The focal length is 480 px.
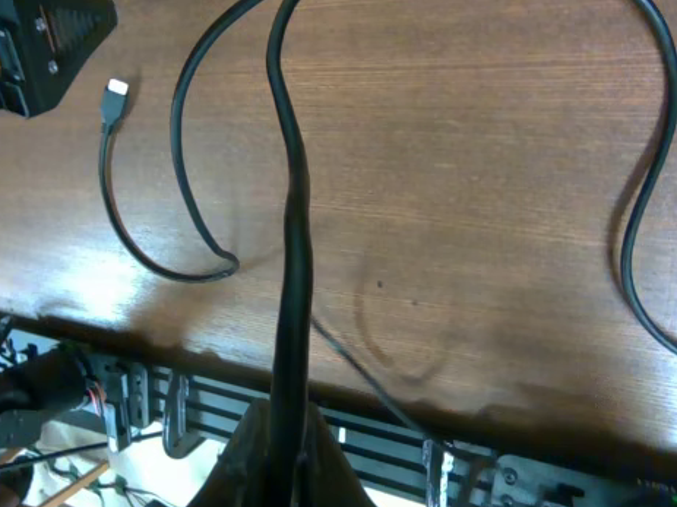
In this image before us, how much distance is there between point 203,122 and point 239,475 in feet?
1.212

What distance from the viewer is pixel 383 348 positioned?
0.372m

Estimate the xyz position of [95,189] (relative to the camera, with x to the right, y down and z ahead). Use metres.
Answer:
(-0.237, -0.063, 0.441)

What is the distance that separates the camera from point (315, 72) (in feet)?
1.153

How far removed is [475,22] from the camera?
312 millimetres

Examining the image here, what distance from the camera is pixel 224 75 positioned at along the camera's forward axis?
1.232 ft

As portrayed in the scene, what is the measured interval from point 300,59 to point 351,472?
1.110 ft

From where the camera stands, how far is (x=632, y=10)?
0.286m

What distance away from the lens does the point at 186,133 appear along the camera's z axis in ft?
1.300

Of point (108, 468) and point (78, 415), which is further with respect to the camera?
point (108, 468)

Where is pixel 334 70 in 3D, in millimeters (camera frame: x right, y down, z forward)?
(-4, -133, 346)

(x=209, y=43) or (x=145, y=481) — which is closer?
(x=209, y=43)

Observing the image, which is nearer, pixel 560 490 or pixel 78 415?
pixel 560 490

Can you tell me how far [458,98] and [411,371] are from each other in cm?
19.9

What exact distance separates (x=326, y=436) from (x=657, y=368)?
0.313 m

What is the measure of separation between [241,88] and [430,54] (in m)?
0.147

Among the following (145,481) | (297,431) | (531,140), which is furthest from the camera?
(145,481)

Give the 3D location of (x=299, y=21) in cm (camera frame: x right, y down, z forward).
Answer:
(-3.0, -17.2, 34.9)

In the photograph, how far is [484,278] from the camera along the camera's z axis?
338 millimetres

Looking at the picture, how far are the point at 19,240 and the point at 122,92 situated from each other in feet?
0.722

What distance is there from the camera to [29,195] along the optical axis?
1.551ft

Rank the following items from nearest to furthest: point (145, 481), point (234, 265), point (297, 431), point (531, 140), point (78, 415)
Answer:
point (297, 431)
point (531, 140)
point (234, 265)
point (78, 415)
point (145, 481)

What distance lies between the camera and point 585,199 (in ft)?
1.019
